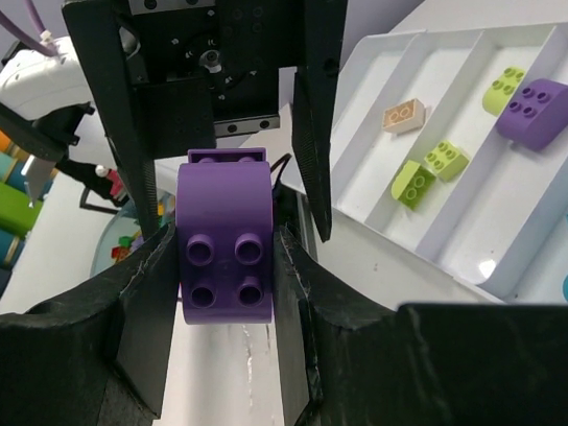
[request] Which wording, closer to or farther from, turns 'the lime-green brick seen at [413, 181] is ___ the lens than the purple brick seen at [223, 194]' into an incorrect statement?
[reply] Closer to
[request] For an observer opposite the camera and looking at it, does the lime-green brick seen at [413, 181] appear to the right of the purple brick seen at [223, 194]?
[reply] No
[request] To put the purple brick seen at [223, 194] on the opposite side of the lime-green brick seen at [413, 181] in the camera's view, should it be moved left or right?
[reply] Right
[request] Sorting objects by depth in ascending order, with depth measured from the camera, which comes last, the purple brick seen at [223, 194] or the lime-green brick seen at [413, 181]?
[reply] The lime-green brick
